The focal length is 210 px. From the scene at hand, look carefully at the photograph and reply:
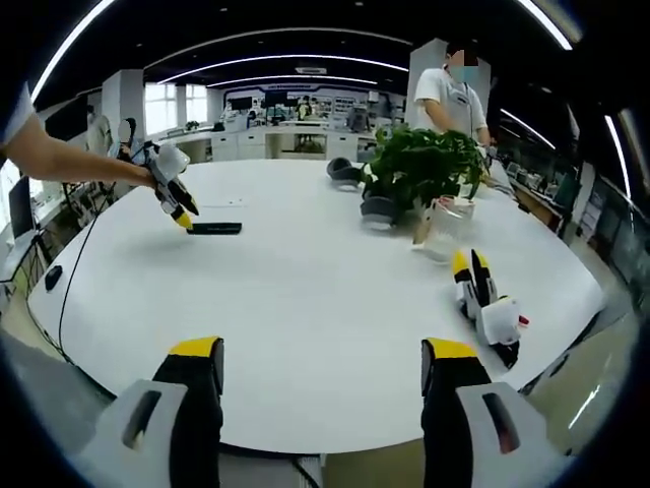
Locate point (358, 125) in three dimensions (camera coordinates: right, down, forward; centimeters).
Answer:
(42.7, -146.9, 233.6)

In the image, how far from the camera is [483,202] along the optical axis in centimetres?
83.8

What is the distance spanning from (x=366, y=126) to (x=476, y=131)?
1.686 meters

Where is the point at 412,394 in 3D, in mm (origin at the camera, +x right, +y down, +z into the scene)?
(116, 195, 211)

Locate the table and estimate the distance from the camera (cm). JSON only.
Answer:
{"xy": [305, 305], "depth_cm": 33.1}

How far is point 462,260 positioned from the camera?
0.331m

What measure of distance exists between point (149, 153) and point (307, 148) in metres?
3.195

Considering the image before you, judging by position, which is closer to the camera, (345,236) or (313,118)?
(345,236)

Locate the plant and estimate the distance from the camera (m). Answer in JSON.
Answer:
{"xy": [421, 168], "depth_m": 0.477}

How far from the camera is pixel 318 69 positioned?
3.069 metres

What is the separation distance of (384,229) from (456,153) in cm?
29.9

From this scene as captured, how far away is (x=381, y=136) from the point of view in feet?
1.757

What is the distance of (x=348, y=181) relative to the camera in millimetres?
731

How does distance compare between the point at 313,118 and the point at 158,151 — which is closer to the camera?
the point at 158,151

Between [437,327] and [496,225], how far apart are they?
2.120 feet

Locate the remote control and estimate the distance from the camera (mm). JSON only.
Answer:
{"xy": [215, 228], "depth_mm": 478}

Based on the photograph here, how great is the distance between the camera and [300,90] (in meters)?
3.606

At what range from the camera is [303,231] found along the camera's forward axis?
505 mm

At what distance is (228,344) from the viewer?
0.258 metres

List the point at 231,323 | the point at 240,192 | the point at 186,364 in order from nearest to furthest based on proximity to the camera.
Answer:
1. the point at 186,364
2. the point at 231,323
3. the point at 240,192
